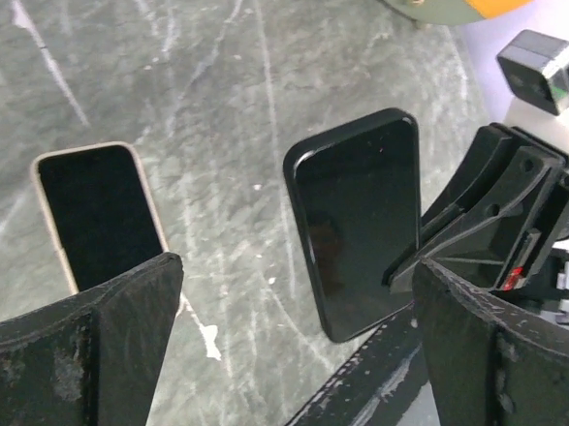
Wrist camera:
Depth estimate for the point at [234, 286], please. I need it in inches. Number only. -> 15.7
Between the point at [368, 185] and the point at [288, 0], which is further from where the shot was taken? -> point at [288, 0]
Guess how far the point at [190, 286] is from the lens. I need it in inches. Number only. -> 14.8
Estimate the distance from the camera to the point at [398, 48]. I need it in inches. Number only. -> 22.5
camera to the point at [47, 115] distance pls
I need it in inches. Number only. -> 12.7
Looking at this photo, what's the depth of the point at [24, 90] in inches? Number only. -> 12.4
